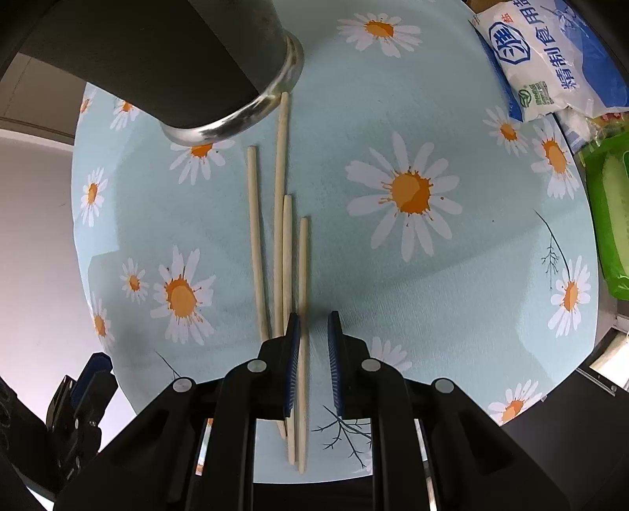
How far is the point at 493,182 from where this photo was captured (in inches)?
4.20

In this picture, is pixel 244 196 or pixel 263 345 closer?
pixel 263 345

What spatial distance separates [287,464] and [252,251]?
6.65 inches

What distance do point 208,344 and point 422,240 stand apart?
14.4 centimetres

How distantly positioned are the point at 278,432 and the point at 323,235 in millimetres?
139

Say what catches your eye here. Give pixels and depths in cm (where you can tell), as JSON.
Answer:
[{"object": "daisy-print tablecloth", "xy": [452, 307], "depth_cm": 11.6}, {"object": "matte black holder", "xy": [189, 67]}, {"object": "chopsticks", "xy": [281, 236], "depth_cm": 12.9}]

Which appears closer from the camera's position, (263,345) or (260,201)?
(263,345)

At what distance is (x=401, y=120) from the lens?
0.114 meters

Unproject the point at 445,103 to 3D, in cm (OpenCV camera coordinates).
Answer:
(8.2, -9.6, 10.7)

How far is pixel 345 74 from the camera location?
11.6 centimetres

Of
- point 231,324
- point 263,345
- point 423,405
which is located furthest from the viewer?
point 231,324

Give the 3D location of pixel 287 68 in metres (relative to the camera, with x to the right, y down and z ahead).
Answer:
(-0.015, -0.120, 0.115)

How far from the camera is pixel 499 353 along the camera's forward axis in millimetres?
112

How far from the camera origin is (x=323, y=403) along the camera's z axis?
13.2 centimetres

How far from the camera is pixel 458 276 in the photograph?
0.115 meters

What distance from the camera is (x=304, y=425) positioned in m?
0.135

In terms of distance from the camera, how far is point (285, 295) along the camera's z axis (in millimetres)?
130

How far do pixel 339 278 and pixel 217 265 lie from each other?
0.072 metres
